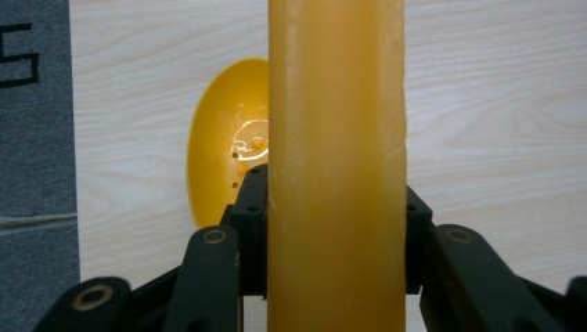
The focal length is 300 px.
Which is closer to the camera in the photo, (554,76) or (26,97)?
(554,76)

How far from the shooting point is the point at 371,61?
0.065 metres

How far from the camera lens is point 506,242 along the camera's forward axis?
230mm

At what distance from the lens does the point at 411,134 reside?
24.0 cm

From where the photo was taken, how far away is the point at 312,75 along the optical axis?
0.212 feet

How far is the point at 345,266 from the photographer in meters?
0.066

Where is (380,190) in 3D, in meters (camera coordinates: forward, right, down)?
(0.067, 0.019, 0.005)

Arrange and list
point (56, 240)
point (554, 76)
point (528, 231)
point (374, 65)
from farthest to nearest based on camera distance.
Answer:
point (56, 240), point (554, 76), point (528, 231), point (374, 65)

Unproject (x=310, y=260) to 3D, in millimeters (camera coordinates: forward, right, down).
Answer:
(67, 4, 21)

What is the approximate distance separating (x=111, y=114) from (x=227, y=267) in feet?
0.743

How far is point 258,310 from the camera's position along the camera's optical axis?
0.697 ft

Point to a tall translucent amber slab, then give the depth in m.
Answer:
[337, 166], 0.065 m

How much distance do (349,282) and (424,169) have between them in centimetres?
19.3

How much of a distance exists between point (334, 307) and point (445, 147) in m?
0.212

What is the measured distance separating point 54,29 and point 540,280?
4.421ft

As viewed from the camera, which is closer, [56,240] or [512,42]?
[512,42]

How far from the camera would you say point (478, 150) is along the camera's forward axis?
0.241 metres

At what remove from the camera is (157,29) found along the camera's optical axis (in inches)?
9.82
